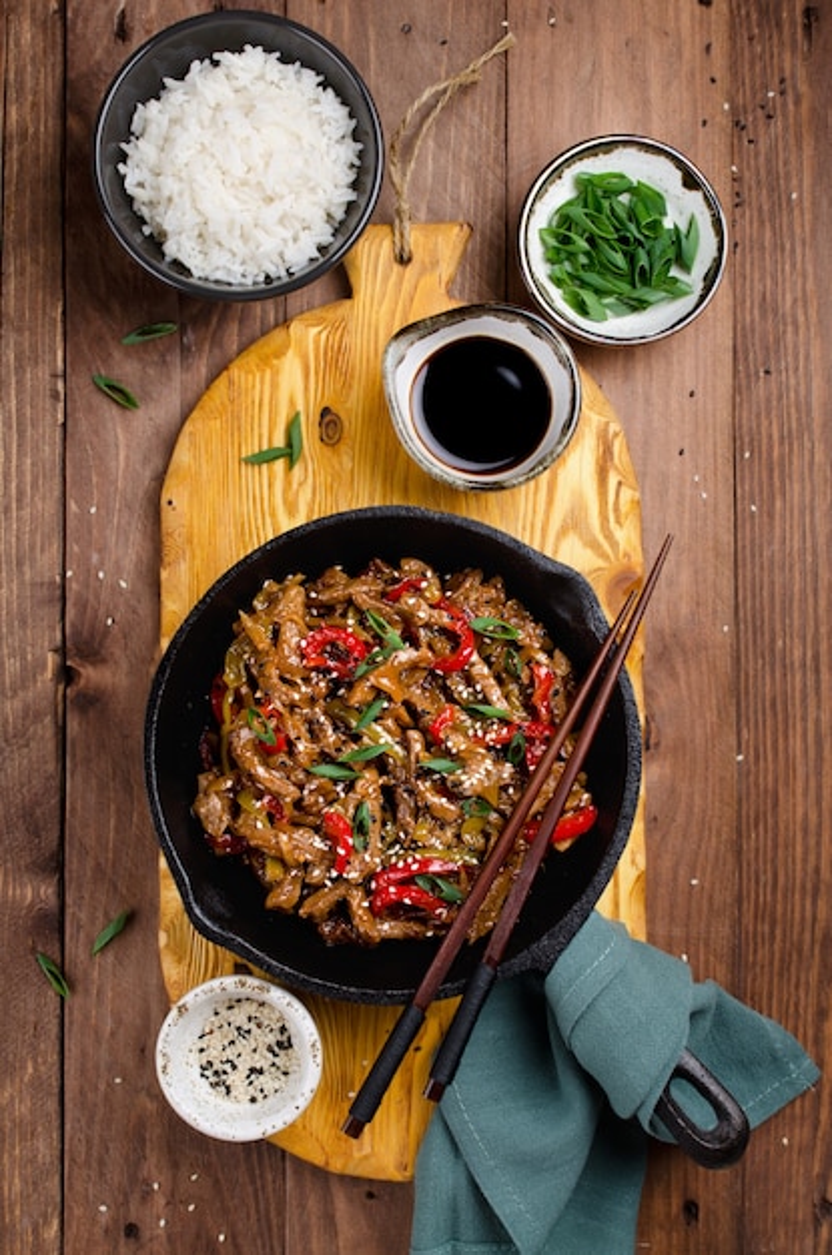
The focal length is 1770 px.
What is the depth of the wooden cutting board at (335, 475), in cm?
69.4
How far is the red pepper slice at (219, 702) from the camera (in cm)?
65.6
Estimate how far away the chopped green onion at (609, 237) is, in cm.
70.0
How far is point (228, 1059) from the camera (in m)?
0.65
